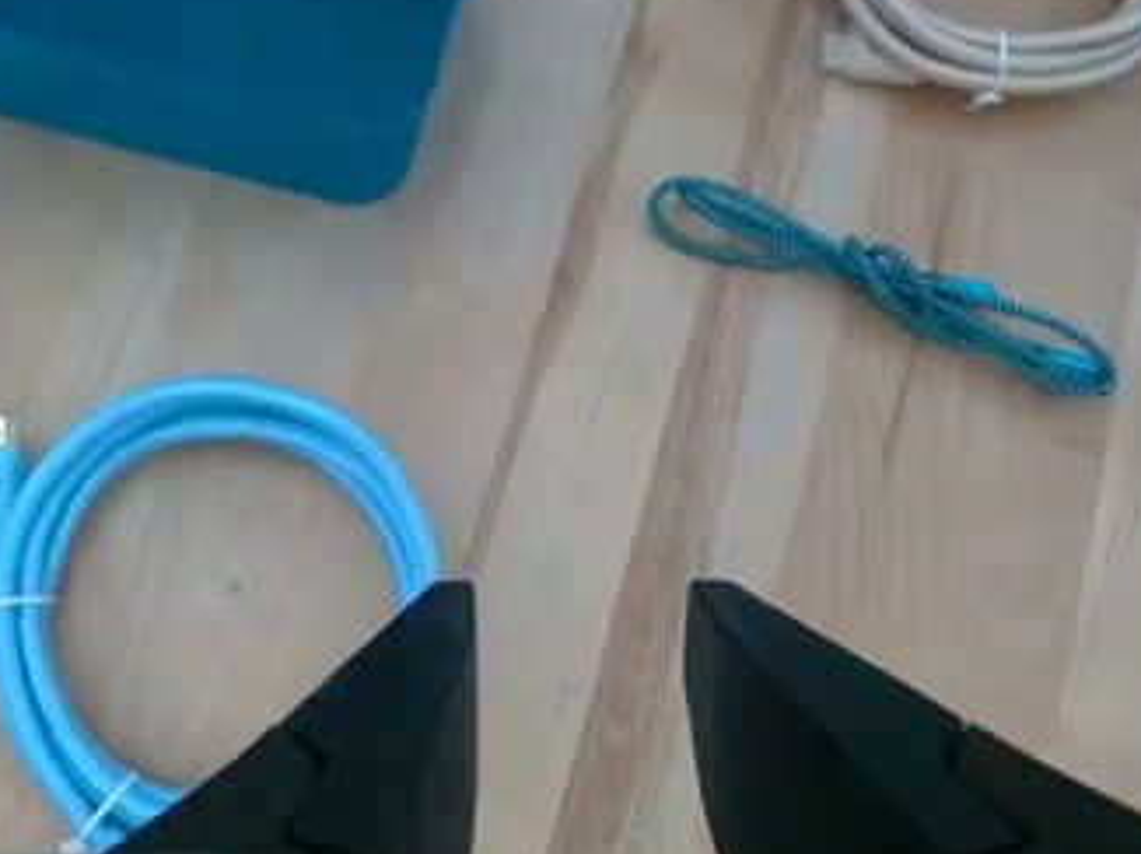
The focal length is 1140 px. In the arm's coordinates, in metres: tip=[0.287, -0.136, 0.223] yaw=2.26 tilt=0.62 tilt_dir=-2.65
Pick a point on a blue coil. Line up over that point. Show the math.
Blue coil: at (201, 586)
Spot straight below the gripper: (403, 683)
Gap right in the picture ≈ -0.060 m
Gap up in the picture ≈ 0.028 m
Picture right, in the arm's axes = (cos(yaw), sin(yaw)) = (cos(2.26), sin(2.26)) = (-0.636, 0.772)
Picture up, in the arm's axes = (-sin(yaw), cos(yaw)) = (-0.772, -0.636)
Move = gap right · picture right + gap up · picture up = -0.060 · (-0.636, 0.772) + 0.028 · (-0.772, -0.636) = (0.017, -0.064) m
Goal = tip + move = (0.287, -0.136) + (0.017, -0.064) = (0.304, -0.200) m
Length of the move = √(0.017² + (-0.064)²) = 0.066 m
Already lined up (within 0.02 m)? 0.066 ≥ 0.02, so no
